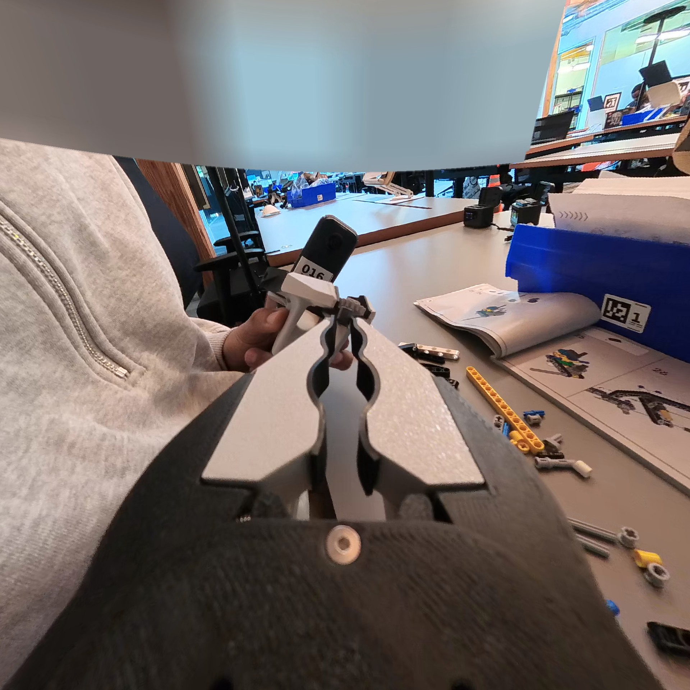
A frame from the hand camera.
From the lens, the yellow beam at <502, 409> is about 24 centimetres away.
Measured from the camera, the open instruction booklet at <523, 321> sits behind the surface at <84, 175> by 12 centimetres.
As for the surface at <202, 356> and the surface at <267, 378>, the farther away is the surface at <202, 356>.
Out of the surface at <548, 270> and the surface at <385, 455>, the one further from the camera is the surface at <548, 270>.
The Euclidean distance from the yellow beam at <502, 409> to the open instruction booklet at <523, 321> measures 12 centimetres.
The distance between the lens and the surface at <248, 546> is 5 centimetres.
